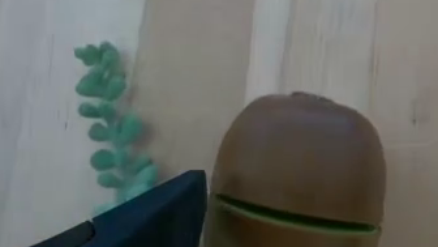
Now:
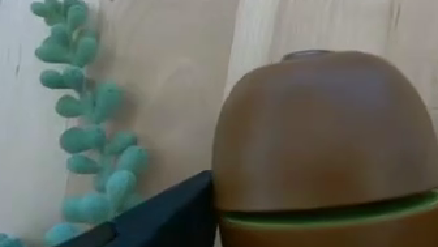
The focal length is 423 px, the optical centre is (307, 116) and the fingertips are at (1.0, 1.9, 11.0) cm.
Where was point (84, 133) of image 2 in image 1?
[109, 155]
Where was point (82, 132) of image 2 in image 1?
[108, 154]
